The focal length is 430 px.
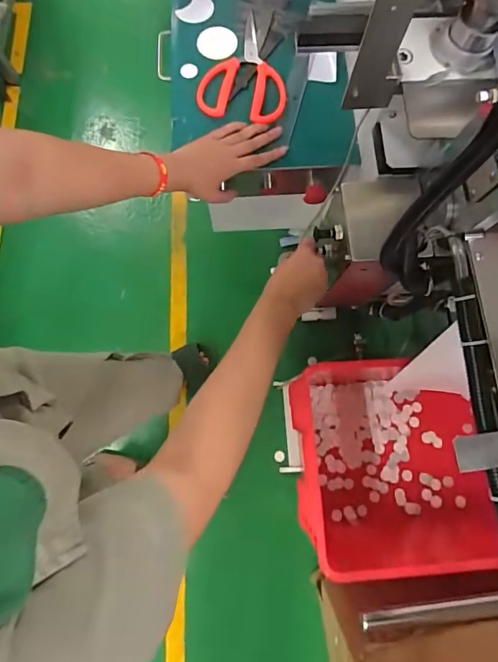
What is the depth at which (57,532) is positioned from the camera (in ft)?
0.873

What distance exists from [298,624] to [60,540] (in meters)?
1.256

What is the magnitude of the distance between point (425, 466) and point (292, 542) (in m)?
0.446

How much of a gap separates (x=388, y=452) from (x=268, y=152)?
3.240ft

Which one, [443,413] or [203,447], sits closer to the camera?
[203,447]

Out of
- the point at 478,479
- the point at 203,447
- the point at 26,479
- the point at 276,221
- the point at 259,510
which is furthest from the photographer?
the point at 259,510

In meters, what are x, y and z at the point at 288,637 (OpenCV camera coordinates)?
(0.105, 0.789, 1.309)

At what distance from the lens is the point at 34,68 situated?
1679 millimetres

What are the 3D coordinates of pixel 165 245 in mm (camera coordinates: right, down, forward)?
(-281, -300, 1424)

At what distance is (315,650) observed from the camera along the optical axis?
1.279 metres

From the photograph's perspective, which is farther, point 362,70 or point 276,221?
point 276,221

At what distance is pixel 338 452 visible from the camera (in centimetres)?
129.6

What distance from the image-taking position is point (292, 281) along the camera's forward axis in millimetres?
534

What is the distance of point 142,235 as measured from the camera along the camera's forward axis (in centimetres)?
142.4

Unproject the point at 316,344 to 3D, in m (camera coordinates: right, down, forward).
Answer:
(0.208, 0.025, 1.363)

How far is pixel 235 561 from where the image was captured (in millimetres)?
1416

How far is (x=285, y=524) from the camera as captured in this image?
1.405 m

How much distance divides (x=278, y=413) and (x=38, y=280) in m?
0.879

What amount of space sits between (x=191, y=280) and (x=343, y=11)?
3.426ft

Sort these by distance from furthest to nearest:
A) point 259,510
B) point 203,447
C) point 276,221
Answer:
point 259,510
point 276,221
point 203,447

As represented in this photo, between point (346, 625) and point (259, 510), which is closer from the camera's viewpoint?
point (346, 625)

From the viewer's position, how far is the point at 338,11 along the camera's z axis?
1.582ft

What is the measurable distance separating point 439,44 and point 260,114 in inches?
10.02
